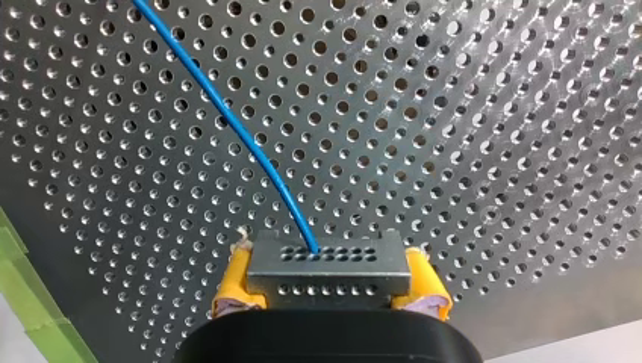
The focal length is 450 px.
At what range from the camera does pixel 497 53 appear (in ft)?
0.928

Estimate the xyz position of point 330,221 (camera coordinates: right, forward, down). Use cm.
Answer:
(0.6, 33.4, 2.0)

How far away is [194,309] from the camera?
37.4 centimetres

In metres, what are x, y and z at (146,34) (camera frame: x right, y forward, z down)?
(-0.112, 0.290, -0.101)

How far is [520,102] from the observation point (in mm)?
294

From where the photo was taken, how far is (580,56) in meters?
0.281

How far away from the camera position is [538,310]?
355 millimetres

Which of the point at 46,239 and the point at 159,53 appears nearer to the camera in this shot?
the point at 159,53

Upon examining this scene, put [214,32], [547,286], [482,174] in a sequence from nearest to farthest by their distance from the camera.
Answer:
[214,32] → [482,174] → [547,286]

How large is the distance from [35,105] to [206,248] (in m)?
0.152

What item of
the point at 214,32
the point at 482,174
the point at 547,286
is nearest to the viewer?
the point at 214,32

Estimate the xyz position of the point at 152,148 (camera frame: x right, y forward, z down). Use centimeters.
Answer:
(-11.9, 31.9, -3.2)

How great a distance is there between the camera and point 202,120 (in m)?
0.309

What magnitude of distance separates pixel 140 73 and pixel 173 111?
3.1 cm

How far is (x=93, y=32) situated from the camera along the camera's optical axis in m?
0.291

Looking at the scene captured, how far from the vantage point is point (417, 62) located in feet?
0.945

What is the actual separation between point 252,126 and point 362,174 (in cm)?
8.3

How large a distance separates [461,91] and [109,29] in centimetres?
22.8

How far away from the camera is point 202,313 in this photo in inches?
14.69

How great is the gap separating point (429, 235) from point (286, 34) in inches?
6.75

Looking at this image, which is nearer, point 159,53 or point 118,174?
point 159,53

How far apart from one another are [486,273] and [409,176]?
99 mm

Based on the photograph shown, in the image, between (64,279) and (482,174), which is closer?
(482,174)
